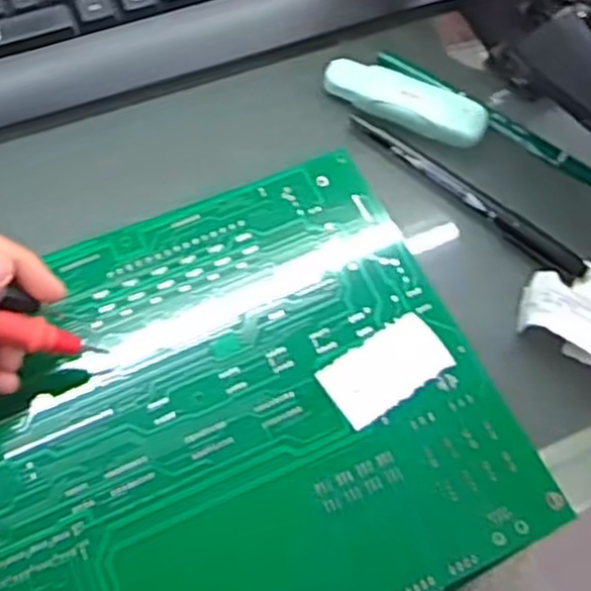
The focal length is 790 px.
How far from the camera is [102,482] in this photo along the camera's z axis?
336 millimetres

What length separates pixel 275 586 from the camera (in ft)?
1.10

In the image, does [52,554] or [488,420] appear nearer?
[52,554]

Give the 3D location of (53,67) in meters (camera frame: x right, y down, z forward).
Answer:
(-0.131, -0.124, 0.408)

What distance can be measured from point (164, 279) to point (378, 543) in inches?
5.82

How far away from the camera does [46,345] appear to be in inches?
12.61

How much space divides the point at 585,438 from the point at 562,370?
0.03 metres

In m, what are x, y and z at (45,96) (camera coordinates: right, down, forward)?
(-0.136, -0.108, 0.410)

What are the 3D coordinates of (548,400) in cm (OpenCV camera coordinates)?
(11.8, 4.9, 41.4)

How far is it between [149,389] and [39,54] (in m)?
0.19

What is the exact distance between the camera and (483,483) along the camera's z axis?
36.7 centimetres

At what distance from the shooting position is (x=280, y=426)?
359 mm

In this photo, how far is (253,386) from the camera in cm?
36.4

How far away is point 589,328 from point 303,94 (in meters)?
0.19

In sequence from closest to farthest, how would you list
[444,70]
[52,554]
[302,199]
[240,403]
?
1. [52,554]
2. [240,403]
3. [302,199]
4. [444,70]

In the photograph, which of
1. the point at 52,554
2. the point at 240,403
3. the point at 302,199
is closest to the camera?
the point at 52,554

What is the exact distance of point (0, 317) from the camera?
12.10 inches

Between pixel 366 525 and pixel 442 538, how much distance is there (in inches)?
1.26

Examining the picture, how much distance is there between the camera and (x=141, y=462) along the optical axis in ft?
1.12

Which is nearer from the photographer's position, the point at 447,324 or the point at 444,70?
the point at 447,324

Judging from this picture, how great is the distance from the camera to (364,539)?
34.8 centimetres

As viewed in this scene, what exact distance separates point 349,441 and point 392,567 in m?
0.05

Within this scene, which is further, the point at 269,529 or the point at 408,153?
the point at 408,153
